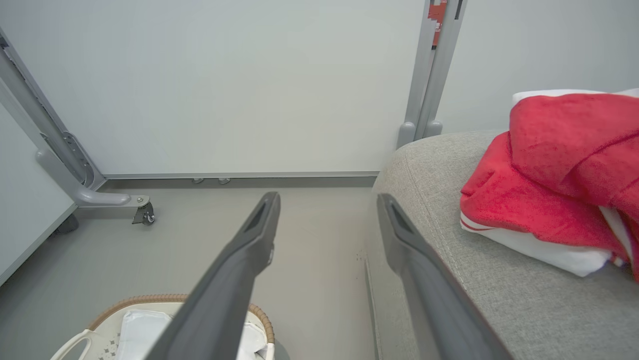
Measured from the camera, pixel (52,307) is 0.52 metres away.
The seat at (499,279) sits 0.19 metres from the camera.
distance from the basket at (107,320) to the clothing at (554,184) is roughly 0.57 metres
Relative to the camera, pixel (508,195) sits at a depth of 0.19 metres.
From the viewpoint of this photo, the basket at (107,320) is 0.37 metres away.
